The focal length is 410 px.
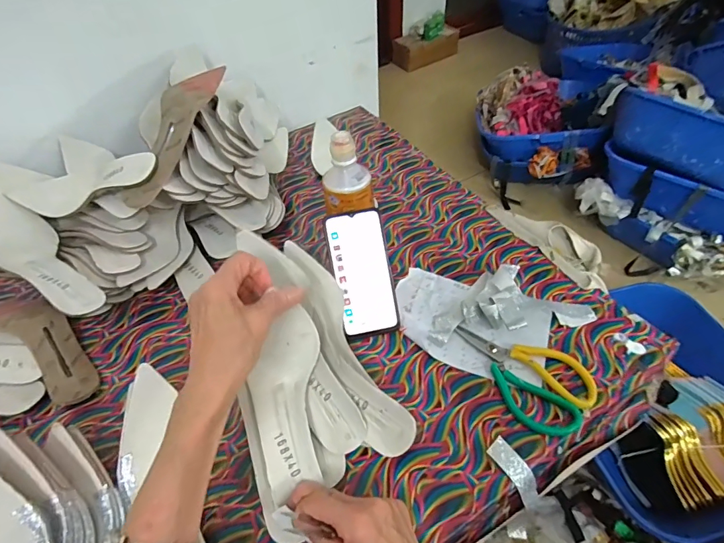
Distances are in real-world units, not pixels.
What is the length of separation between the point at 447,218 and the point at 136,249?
1.587 ft

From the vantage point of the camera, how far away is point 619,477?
1.051 meters

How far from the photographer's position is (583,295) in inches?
22.67

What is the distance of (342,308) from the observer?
0.515m

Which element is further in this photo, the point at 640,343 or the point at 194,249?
the point at 194,249

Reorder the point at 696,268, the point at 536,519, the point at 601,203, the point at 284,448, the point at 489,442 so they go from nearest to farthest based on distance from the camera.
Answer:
the point at 284,448, the point at 489,442, the point at 536,519, the point at 696,268, the point at 601,203

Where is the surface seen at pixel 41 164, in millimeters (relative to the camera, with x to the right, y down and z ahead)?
(-533, -178, 685)

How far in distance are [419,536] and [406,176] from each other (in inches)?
22.73

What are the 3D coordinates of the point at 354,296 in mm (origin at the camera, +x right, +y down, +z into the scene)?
(-10, 33, 534)

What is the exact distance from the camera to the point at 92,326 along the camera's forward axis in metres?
0.585

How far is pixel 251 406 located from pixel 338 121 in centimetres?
68.0

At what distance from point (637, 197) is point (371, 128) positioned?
3.524 feet

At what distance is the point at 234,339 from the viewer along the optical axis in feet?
1.051

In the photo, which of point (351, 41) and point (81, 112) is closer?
point (81, 112)

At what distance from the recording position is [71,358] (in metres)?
0.535

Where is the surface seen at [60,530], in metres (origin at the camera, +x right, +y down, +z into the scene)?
(-0.256, 0.220, 0.350)

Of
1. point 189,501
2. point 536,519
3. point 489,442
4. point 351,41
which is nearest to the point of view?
point 189,501

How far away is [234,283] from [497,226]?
46.1 centimetres

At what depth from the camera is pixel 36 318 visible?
55.0 cm

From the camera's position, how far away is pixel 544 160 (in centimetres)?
165.7

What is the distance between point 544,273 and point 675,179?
106.5cm

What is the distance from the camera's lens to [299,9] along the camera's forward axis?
0.809m

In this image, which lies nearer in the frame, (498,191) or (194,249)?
(194,249)
